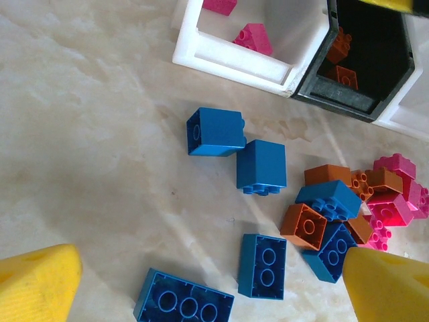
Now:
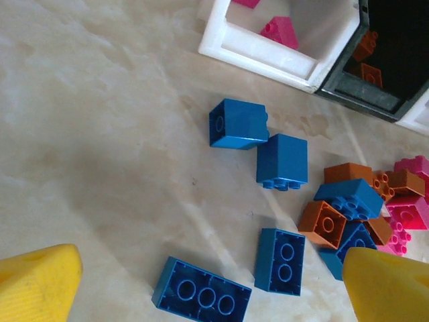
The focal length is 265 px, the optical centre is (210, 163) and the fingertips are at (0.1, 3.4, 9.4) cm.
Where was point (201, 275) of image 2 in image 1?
[183, 286]
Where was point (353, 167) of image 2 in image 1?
[331, 168]
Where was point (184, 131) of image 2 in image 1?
[161, 140]
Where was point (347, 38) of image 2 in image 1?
[318, 43]
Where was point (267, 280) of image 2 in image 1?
[249, 286]
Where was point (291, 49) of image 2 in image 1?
[265, 56]
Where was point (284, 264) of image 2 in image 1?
[266, 269]
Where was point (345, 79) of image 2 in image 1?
[320, 82]
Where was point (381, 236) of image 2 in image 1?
[361, 235]
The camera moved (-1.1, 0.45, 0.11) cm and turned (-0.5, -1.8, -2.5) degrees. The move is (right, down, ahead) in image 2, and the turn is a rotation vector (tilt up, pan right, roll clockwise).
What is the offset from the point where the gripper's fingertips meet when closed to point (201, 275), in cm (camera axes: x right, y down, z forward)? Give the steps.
Same point in image 1: (183, 286)
Lens distortion: small
Corrected for the turn = (183, 286) rotated by (0.5, 1.8, 2.5) degrees = (186, 282)
Disparity in x = 186 - 201 = -15 px
Pixels from centre = 186 - 210 = -24 px
Depth = (focal length · move right - pixels from centre · move ahead) / disparity = (265 · (-1.1) - (-24) · 0.11) / (-15) = (-291.5 - (-2.64)) / (-15) = -288.86 / (-15) = 19.3 cm
Right of the camera ≈ -0.6 cm
Down from the camera ≈ 8.3 cm
Offset = (right, down, depth) - fingertips = (-0.6, 8.3, 19.3) - (0.1, 3.4, 9.4) = (-0.7, 4.9, 9.9) cm
Is that point where the fingertips would close? no
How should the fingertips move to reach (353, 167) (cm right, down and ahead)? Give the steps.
Same point in image 1: (331, 168)
Lens distortion: small
Corrected for the turn = (331, 168) rotated by (0.5, 1.8, 2.5) degrees = (341, 171)
Disparity in x = 341 - 353 = -12 px
Pixels from centre = 341 - 210 = 131 px
Depth = (focal length · move right - pixels from centre · move ahead) / disparity = (265 · (-1.1) - 131 · 0.11) / (-12) = (-291.5 - 14.41) / (-12) = -305.91 / (-12) = 25.5 cm
Right of the camera ≈ 14.0 cm
Down from the camera ≈ 0.4 cm
Offset = (right, down, depth) - fingertips = (14.0, 0.4, 25.5) - (0.1, 3.4, 9.4) = (13.9, -3.0, 16.1) cm
Is that point where the fingertips would close? no
